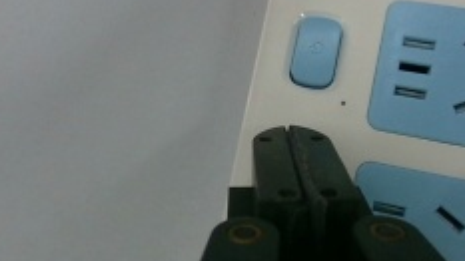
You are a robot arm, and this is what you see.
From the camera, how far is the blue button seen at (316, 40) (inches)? 4.6
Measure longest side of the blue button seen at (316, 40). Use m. 0.018
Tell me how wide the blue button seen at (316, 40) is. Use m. 0.012
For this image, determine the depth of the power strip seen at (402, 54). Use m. 0.113
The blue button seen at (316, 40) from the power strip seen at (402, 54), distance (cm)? 2.3
